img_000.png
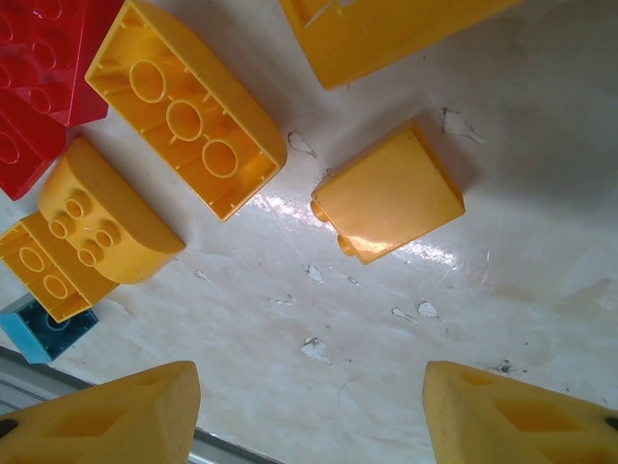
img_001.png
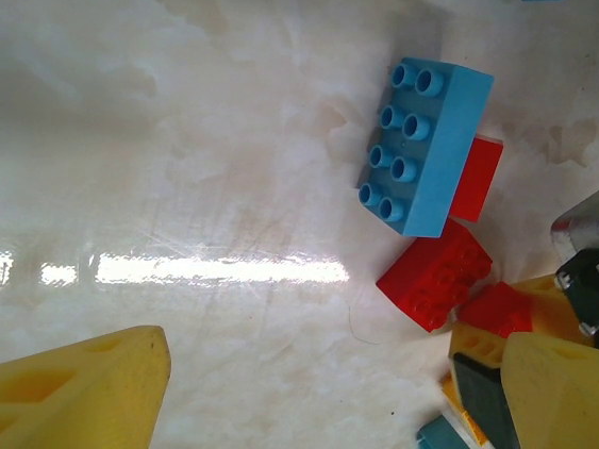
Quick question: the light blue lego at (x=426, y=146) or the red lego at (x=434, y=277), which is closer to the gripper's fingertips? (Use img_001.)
the light blue lego
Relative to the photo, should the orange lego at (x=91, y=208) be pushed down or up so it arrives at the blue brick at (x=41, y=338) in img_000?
down
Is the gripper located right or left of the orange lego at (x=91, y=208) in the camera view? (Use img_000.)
right
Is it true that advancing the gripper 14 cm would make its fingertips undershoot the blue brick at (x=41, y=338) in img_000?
no
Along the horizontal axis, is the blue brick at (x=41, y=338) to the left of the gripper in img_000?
yes
